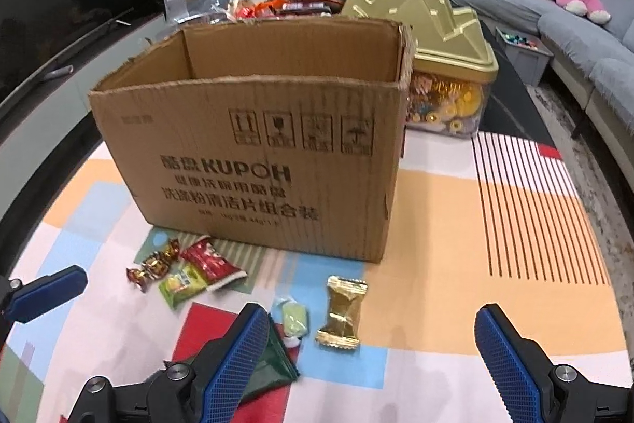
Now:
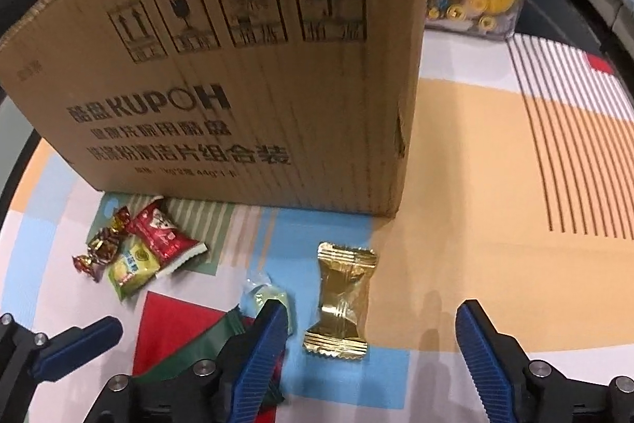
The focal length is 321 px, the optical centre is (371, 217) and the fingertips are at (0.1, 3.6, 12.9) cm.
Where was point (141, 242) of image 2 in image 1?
[191, 265]
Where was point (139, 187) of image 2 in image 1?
[191, 225]
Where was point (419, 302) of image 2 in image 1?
[395, 317]
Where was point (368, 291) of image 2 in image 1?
[360, 308]
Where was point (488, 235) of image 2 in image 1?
[444, 277]
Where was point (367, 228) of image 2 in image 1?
[361, 269]
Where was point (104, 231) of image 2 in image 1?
[159, 254]
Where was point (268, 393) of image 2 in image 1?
[283, 375]
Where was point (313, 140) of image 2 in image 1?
[336, 207]
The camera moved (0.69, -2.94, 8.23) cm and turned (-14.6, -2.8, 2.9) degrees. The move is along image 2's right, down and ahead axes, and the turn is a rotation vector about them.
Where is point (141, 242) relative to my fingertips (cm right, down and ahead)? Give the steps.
Match in image 1: (191, 265)
Lens distortion: too large to triangulate
Depth by eye ≈ 16.3 cm
Right of the camera ≈ -14.5 cm
Down from the camera ≈ 1.5 cm
From the fingertips = (right, down, depth) - fingertips = (-14.5, 1.5, 16.3) - (0.1, 3.6, 12.9) = (-14.6, -2.1, 3.4) cm
If I closed now, would that point be between the fingertips? no
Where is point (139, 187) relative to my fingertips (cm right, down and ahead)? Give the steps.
Match in image 1: (191, 225)
Lens distortion: too large to triangulate
Depth by eye ≈ 16.7 cm
Right of the camera ≈ -15.1 cm
Down from the camera ≈ -2.0 cm
From the fingertips = (right, down, depth) - fingertips = (-15.1, -2.0, 16.7) - (0.1, 3.6, 12.9) = (-15.2, -5.6, 3.8) cm
If I closed now, would that point be between the fingertips? no
